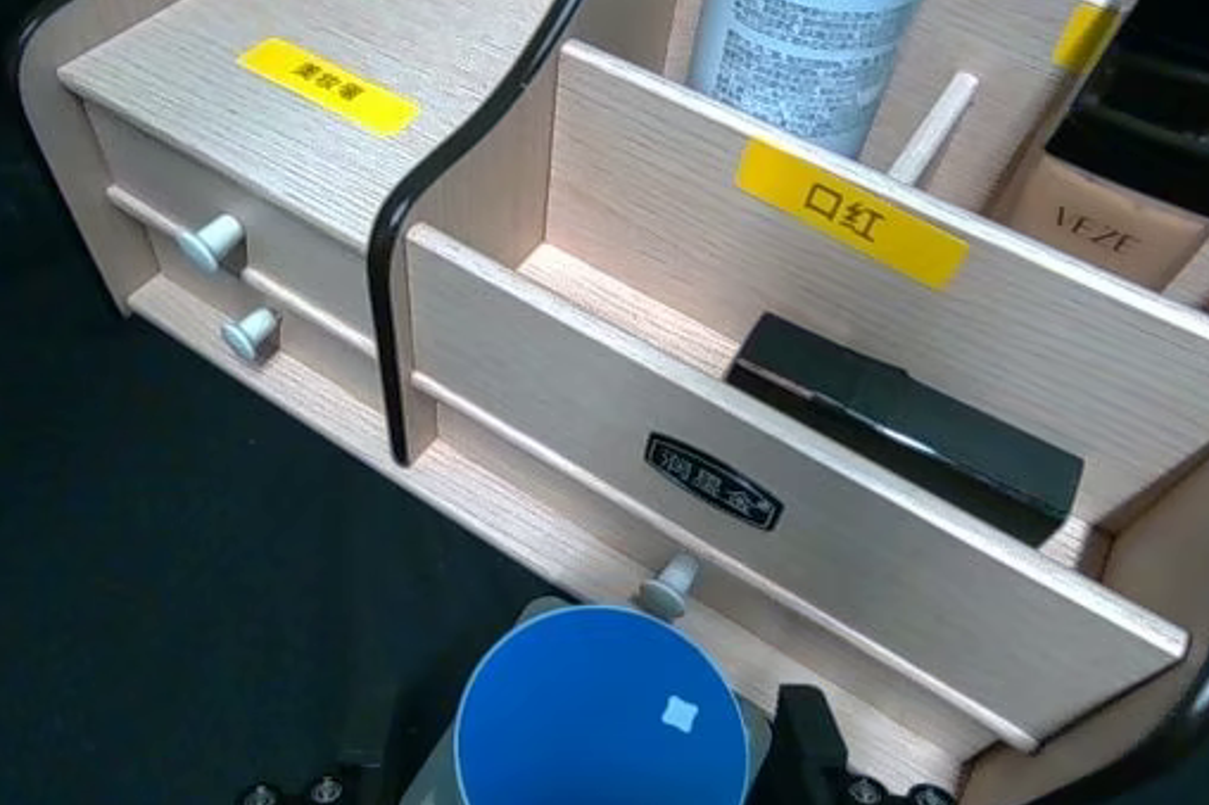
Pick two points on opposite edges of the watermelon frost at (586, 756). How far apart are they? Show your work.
Actual size ≈ 5.3 cm
Edges: (452, 756), (749, 756)
Size in the image = 749 - 452 = 297 px
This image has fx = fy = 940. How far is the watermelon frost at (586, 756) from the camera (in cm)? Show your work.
Depth = focal length × actual size / size in the image = 940 × 5.3 / 297 = 16.8 cm
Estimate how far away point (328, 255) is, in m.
0.215
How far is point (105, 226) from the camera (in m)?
0.265
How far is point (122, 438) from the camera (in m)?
0.263
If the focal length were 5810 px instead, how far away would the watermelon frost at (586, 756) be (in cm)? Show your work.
Depth = focal length × actual size / size in the image = 5810 × 5.3 / 297 = 103.7 cm
